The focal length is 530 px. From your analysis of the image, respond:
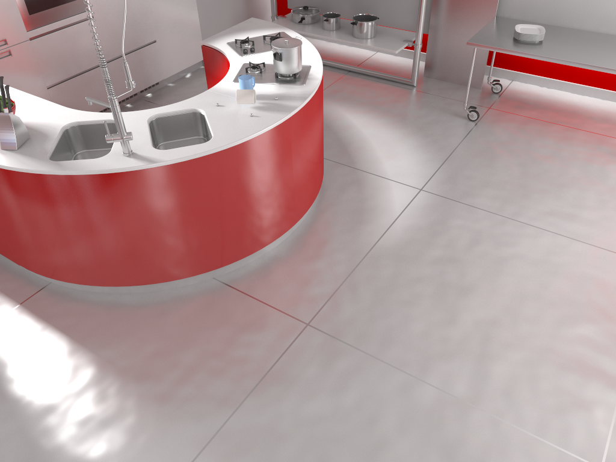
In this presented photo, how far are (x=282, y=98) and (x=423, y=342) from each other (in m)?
1.58

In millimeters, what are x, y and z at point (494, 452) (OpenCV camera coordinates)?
(818, 974, 2343)

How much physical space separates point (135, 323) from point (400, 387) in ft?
4.86

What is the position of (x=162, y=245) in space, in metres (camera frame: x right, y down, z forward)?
(-0.79, 0.08, 2.91)

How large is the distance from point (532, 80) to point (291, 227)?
320 cm

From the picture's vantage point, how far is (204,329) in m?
2.92

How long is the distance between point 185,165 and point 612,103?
4.12 meters

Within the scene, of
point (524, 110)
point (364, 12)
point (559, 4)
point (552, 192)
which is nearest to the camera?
point (552, 192)

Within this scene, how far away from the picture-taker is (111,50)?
4.66 meters

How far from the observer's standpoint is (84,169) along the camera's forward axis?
2571 millimetres

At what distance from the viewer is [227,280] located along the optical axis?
3210 millimetres

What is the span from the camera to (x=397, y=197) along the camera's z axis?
3.82 m

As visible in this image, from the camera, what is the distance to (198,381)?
105 inches

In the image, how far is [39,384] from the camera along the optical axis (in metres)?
2.68

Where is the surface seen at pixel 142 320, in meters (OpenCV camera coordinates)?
(-0.93, 0.50, 2.98)

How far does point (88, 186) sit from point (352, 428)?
1710 millimetres

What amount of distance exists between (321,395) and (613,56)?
10.9 feet

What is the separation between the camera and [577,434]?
7.88ft

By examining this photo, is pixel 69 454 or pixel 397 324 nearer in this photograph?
pixel 69 454

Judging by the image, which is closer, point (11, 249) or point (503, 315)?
point (503, 315)

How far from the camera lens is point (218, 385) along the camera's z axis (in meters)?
2.64

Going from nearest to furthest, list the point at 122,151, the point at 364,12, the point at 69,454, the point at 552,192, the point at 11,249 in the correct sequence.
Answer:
1. the point at 69,454
2. the point at 122,151
3. the point at 11,249
4. the point at 552,192
5. the point at 364,12

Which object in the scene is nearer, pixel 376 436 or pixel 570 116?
pixel 376 436
